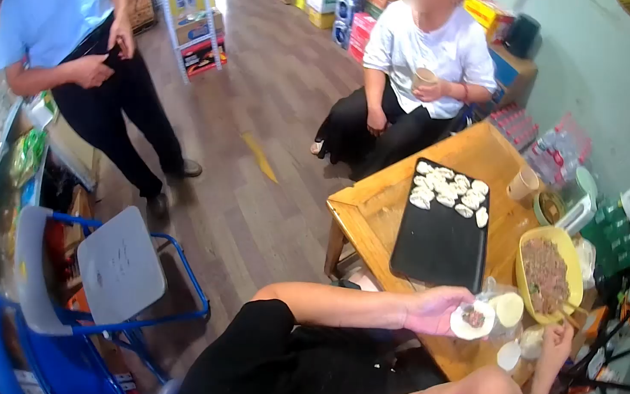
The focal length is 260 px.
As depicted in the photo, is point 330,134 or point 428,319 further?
point 330,134

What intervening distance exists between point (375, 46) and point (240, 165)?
928 millimetres

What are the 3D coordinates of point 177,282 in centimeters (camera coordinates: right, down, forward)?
(-63.2, 37.9, 103.6)

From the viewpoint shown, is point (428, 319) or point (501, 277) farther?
point (501, 277)

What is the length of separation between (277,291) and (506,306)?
469mm

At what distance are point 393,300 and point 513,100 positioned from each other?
4.869ft

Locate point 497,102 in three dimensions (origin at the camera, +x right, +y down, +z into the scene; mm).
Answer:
(915, -487, 1041)

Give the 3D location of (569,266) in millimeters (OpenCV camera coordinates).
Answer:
(663, 192, 431)

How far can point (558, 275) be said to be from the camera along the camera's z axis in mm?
403

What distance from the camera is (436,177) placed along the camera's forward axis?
1.989ft

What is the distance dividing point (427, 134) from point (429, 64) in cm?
28.9

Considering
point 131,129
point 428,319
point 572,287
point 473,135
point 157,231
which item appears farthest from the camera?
point 157,231

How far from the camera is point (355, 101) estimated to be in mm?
1002

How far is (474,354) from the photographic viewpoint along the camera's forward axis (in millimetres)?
422

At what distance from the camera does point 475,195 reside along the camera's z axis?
0.58 m

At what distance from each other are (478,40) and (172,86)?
2054mm

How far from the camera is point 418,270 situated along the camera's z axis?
0.52 meters

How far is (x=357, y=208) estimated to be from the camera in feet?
1.93

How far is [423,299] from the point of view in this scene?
343 mm

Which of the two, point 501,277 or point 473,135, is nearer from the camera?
point 501,277

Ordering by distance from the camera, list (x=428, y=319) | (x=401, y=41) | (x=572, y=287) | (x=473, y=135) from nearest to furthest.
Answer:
(x=428, y=319), (x=572, y=287), (x=473, y=135), (x=401, y=41)

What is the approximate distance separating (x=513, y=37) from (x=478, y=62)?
59.1cm

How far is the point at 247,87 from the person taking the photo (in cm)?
166.9
